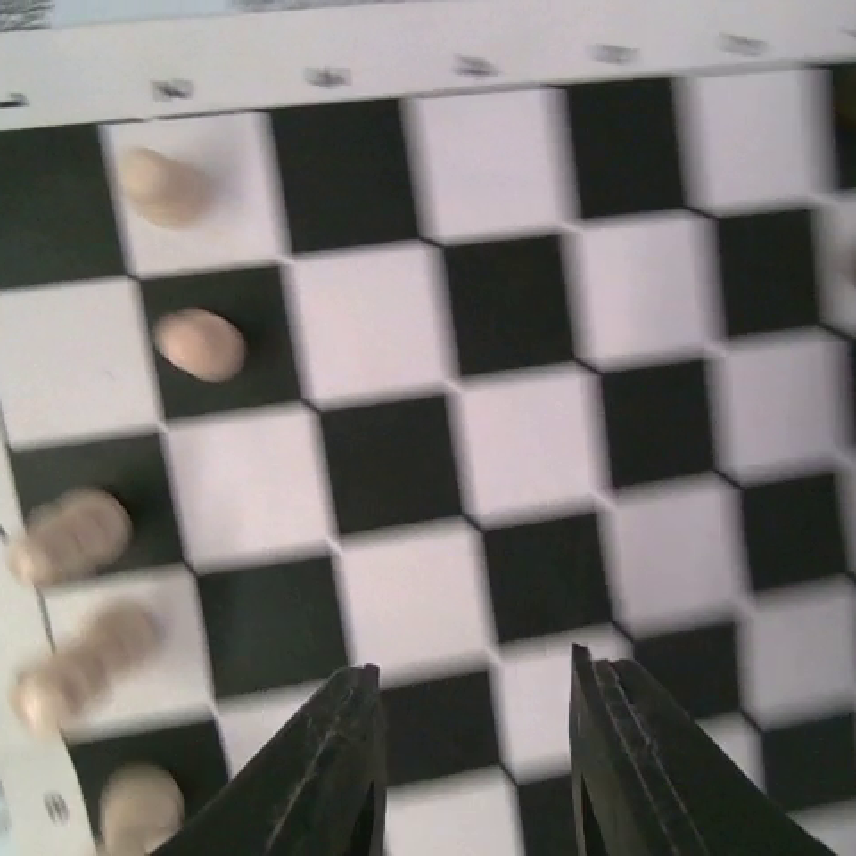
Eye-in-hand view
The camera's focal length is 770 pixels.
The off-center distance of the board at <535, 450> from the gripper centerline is 1.0cm to the right.
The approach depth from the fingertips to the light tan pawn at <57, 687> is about 4.0cm.
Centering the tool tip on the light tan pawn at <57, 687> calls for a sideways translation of 8.6cm to the left.
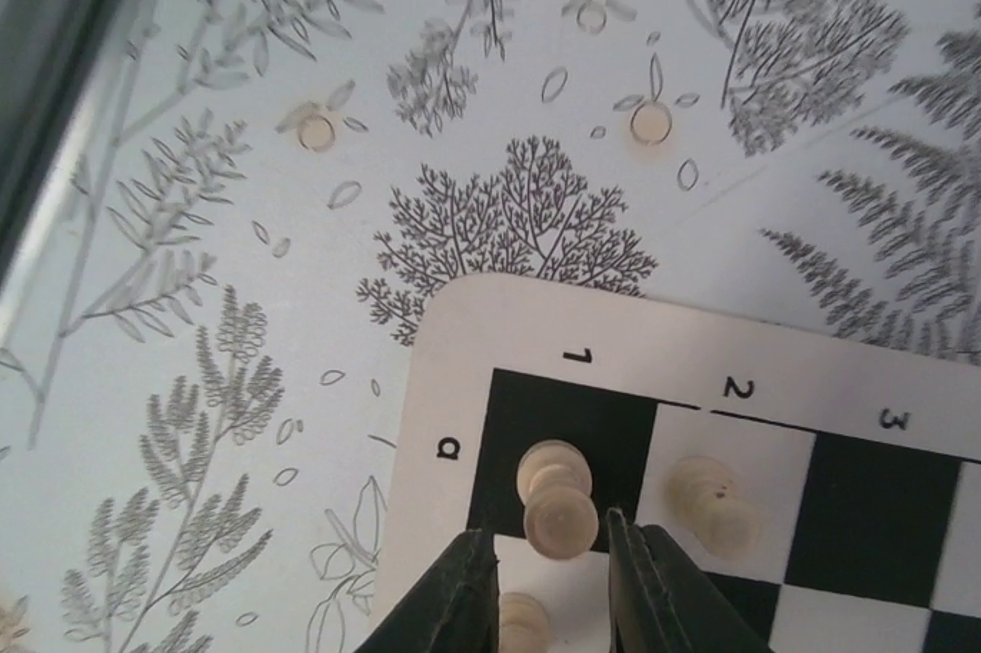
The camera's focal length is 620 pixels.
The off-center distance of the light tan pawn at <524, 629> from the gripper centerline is 0.9cm to the left.
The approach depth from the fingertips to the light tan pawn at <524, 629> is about 2.2cm.
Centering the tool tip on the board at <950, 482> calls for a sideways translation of 8.9cm to the right.
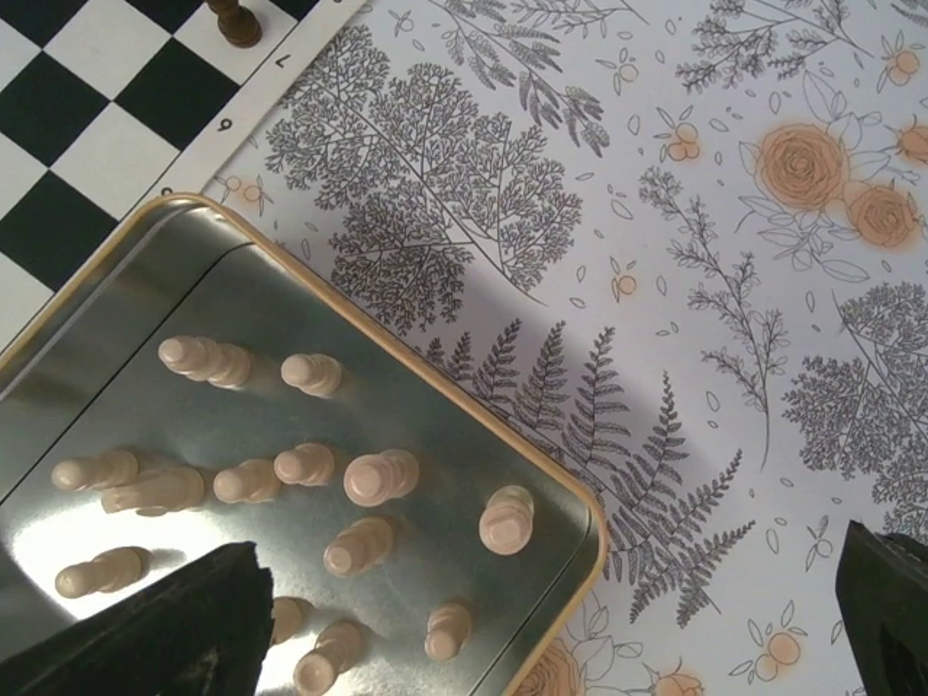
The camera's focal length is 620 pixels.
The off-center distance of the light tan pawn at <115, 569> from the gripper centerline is 16.0cm to the left.
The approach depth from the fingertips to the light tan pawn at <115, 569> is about 8.8cm.
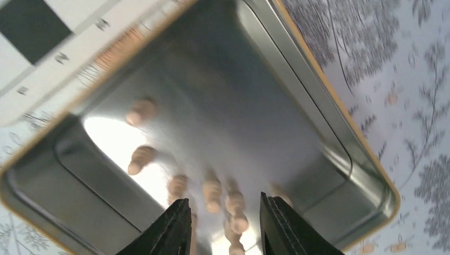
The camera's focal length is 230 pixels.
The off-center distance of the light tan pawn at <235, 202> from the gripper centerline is 0.4cm to the right.
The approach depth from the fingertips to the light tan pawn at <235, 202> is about 7.9cm.
